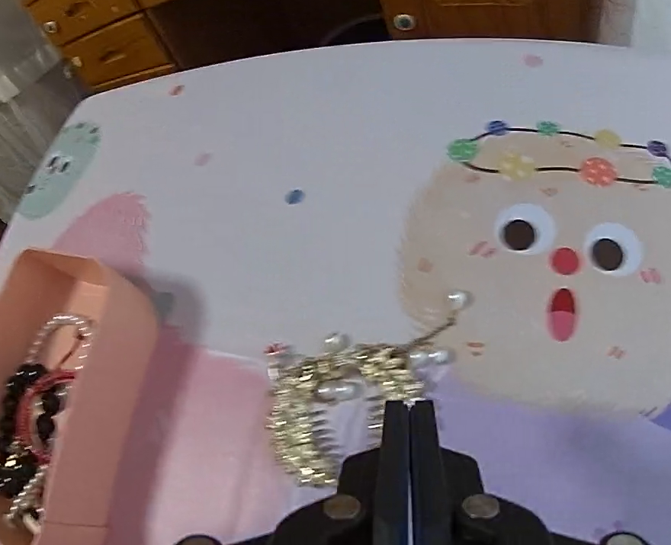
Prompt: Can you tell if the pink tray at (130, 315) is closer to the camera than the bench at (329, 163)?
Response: yes

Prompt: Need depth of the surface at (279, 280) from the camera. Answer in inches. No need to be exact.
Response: roughly 10 in

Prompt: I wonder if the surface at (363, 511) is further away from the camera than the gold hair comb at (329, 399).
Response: no

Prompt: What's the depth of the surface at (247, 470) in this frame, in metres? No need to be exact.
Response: roughly 0.20 m

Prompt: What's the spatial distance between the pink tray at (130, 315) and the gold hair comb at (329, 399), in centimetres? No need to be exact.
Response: roughly 12 cm

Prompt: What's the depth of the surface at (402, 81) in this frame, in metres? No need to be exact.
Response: roughly 0.29 m

